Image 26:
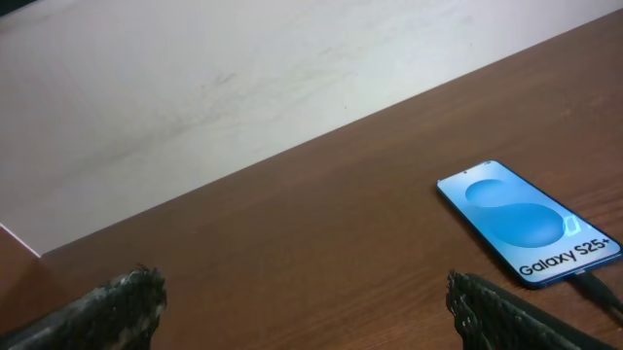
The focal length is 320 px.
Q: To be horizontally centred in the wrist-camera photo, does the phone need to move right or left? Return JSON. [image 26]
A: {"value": "left"}
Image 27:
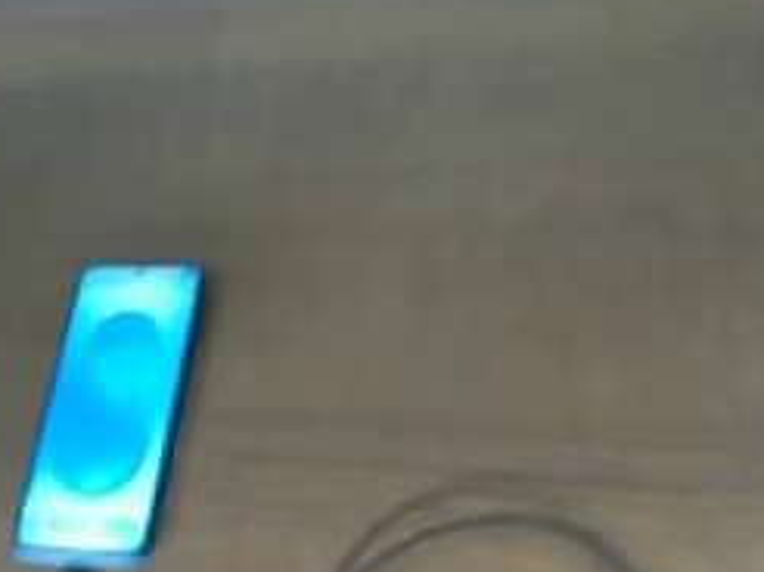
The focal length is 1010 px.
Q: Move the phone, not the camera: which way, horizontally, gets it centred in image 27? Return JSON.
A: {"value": "right"}
